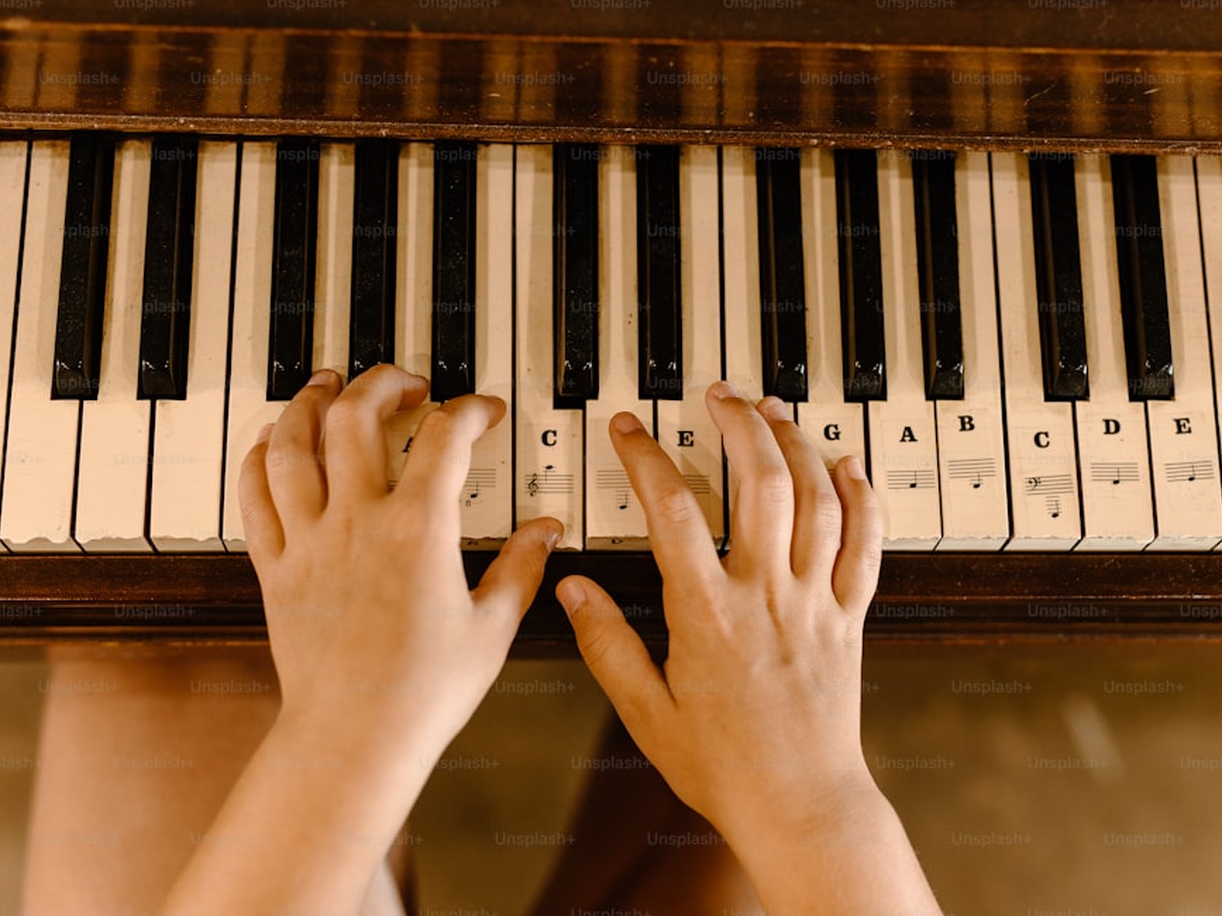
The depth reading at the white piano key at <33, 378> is 41.7 cm.
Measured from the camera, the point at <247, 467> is 40.6 cm away.
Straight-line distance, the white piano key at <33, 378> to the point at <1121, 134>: 37.3 cm.
